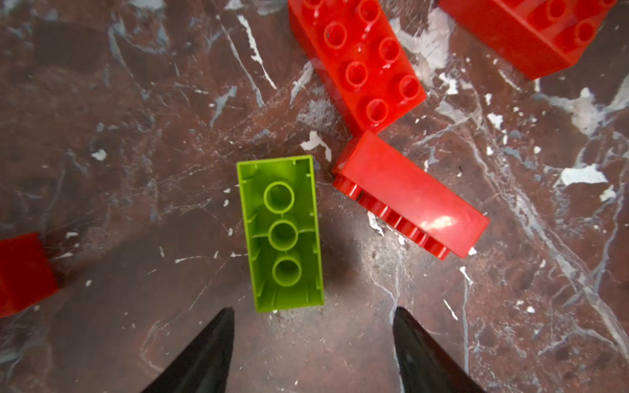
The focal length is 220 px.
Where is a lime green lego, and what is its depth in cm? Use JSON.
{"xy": [278, 198], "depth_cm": 10.3}
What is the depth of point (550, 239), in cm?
12.8
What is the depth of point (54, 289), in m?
0.115
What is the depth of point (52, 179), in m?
0.111
